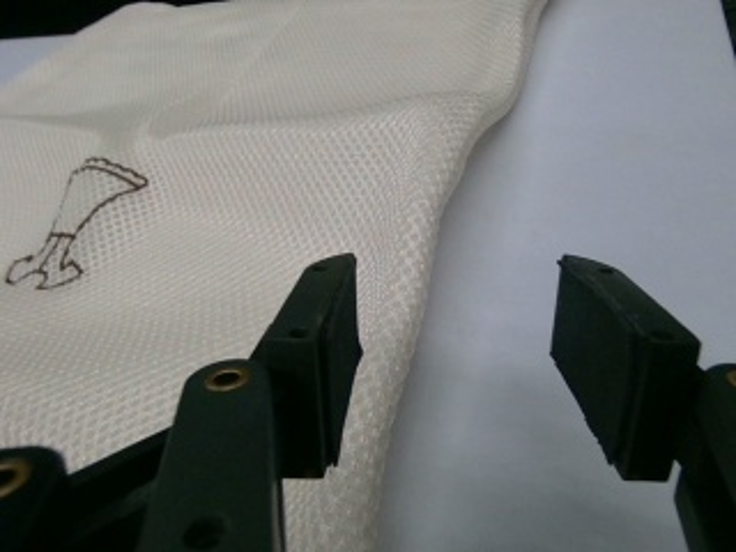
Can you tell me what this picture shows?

It shows a robot gripper's two dark jaws held open near the edge of a white mesh cloth item with a small dark outline design on it.

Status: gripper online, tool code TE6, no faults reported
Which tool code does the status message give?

The tool code is TE6.

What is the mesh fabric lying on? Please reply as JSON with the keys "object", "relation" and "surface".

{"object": "white mesh fabric", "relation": "on", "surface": "pale, smooth flat surface"}

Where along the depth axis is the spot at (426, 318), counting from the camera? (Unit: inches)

6.9in

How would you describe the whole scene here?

A white mesh fabric item with a dark line drawing on it lies across the left side of a pale, flat surface. Two black gripper jaws reach in from the bottom, open on either side of the fabric's edge. The right side of the surface is mostly bare, and there are dark areas at the top corners.

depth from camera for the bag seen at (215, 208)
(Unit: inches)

9.5in

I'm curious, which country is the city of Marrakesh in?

Marrakesh is in Morocco.

